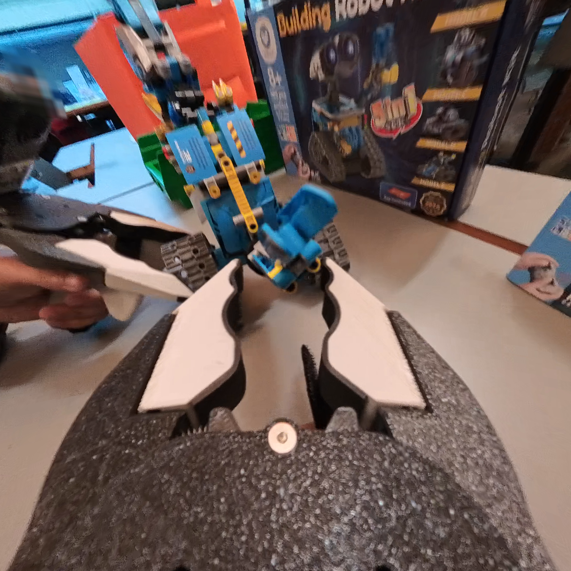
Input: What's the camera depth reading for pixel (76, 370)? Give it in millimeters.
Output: It's about 234 mm away.
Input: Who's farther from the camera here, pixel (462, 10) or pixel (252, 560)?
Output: Probably pixel (462, 10).
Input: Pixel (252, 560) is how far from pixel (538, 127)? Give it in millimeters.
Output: About 1684 mm, straight-line.
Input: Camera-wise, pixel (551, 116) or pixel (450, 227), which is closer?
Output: Pixel (450, 227), it seems.
